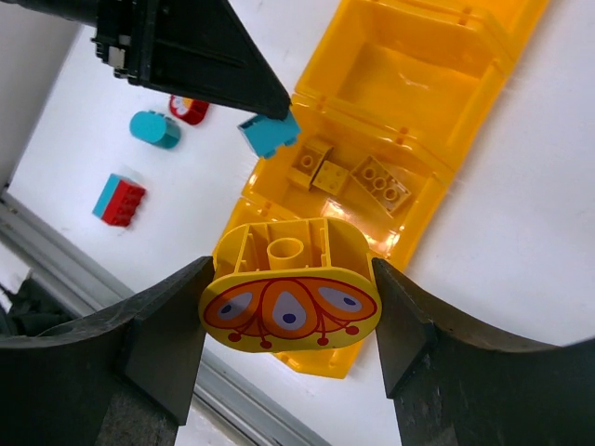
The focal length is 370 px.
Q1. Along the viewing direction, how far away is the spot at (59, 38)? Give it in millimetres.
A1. 616 millimetres from the camera.

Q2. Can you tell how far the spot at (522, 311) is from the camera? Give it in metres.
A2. It's roughly 0.357 metres from the lens.

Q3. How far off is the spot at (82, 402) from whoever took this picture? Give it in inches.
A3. Approximately 2.5 inches.

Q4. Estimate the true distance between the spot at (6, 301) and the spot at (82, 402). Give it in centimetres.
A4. 68.1 centimetres or so.

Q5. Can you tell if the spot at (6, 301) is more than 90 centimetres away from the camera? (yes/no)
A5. No

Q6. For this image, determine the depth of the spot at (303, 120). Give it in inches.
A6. Around 15.5 inches.

